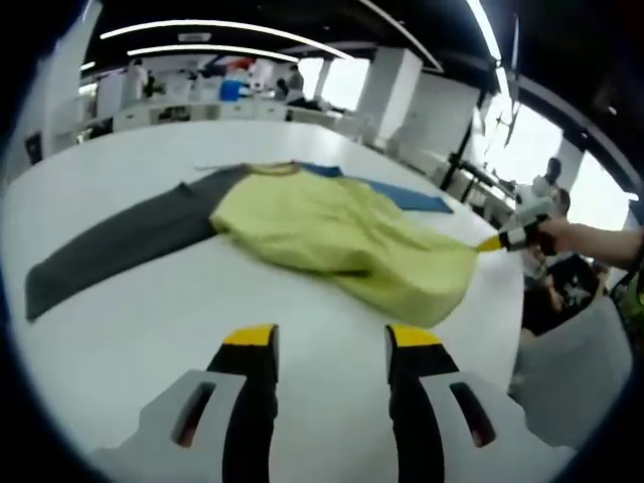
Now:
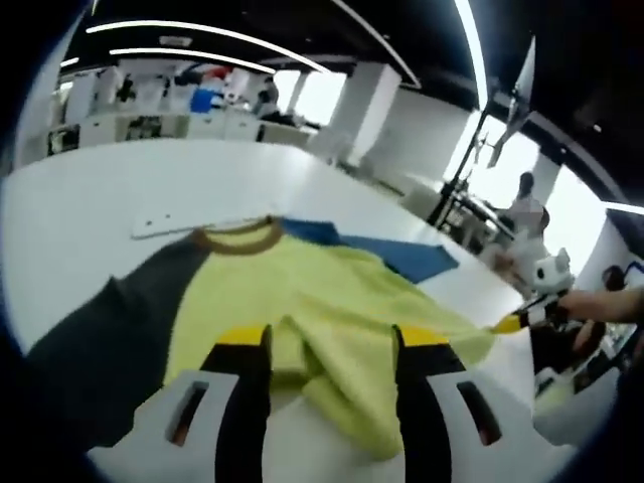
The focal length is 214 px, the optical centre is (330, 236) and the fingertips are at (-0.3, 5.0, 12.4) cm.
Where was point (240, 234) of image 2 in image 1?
[271, 168]
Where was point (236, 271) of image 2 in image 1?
[269, 184]
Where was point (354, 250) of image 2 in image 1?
[353, 180]
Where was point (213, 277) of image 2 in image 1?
[253, 185]
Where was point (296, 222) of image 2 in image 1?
[312, 166]
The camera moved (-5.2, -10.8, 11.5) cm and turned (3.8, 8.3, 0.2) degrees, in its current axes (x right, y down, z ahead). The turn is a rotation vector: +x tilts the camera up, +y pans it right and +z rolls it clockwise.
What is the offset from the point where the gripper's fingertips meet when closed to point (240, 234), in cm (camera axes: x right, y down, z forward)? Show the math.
Match in image 1: (271, 168)
Lens distortion: too large to triangulate
Depth ≈ 28.0 cm
Right of the camera ≈ -12.4 cm
Down from the camera ≈ -0.2 cm
Offset = (right, down, depth) − fingertips = (-12.4, -0.2, 28.0) − (-0.3, 5.0, 12.4) = (-12.1, -5.2, 15.6) cm
Between the fingers? no
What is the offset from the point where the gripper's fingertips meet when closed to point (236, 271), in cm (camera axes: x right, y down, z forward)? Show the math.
Match in image 1: (269, 184)
Lens distortion: too large to triangulate
Depth ≈ 22.3 cm
Right of the camera ≈ -10.5 cm
Down from the camera ≈ 3.9 cm
Offset = (right, down, depth) − fingertips = (-10.5, 3.9, 22.3) − (-0.3, 5.0, 12.4) = (-10.2, -1.1, 9.9) cm
Between the fingers? no
